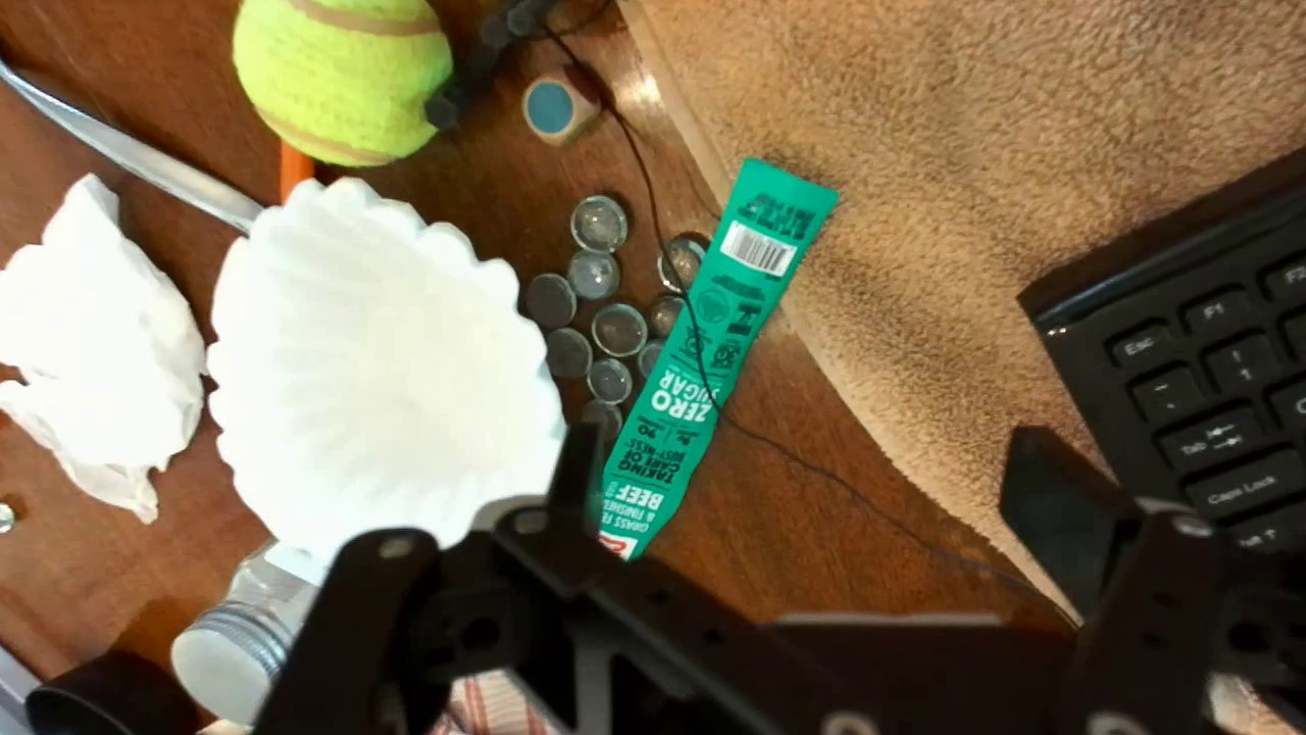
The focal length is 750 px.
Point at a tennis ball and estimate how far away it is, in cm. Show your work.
Location: (342, 71)
Opposite edges: (241, 84), (445, 84)
Span in the image = 445 - 241 = 204 px
Physical span ≈ 5.9 cm
Depth = focal length × physical span / span in the image = 750 × 5.9 / 204 = 21.7 cm
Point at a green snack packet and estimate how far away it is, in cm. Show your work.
Location: (713, 337)
Opposite edges: (664, 341), (738, 378)
Span in the image = √((738 - 664)² + (378 - 341)²) = 83 px
Physical span ≈ 2.9 cm
Depth = focal length × physical span / span in the image = 750 × 2.9 / 83 = 26.2 cm
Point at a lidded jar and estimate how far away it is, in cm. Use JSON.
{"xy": [230, 653], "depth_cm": 24.8}
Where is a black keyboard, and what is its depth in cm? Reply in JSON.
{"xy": [1214, 398], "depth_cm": 20.6}
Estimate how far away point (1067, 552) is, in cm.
13.4
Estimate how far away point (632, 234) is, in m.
0.270
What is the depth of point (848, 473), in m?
0.284
